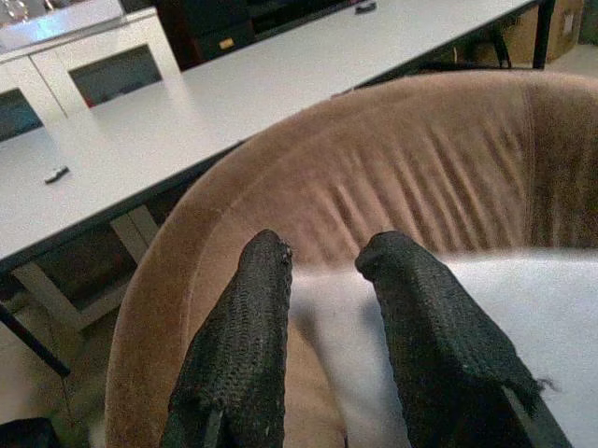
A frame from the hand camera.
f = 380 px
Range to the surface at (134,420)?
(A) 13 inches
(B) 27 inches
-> A
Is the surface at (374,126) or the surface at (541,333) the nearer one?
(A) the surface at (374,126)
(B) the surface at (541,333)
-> B
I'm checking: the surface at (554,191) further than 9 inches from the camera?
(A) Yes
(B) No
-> A
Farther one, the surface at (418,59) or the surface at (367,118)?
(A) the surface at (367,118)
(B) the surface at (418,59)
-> B
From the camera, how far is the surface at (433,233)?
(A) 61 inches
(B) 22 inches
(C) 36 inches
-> B
